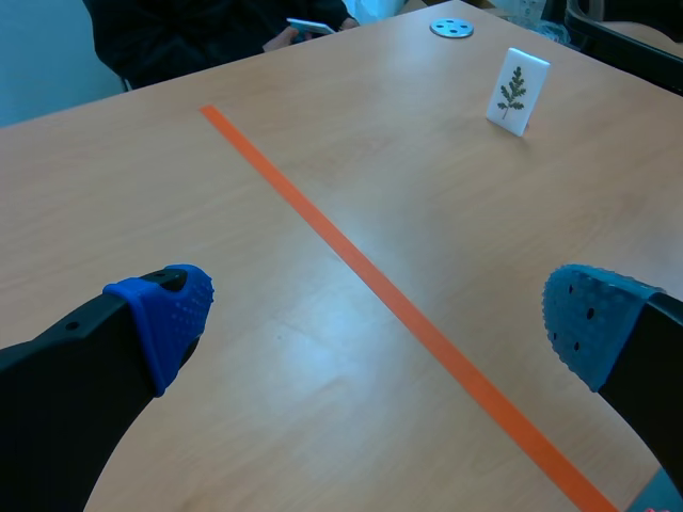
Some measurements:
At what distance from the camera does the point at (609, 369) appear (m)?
0.092 m
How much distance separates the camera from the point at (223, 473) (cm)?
27.2 cm
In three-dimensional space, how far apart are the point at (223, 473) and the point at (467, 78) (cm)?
54.2 cm
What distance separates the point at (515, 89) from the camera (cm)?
49.5 cm
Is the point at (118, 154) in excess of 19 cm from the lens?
yes
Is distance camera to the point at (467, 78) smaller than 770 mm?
yes
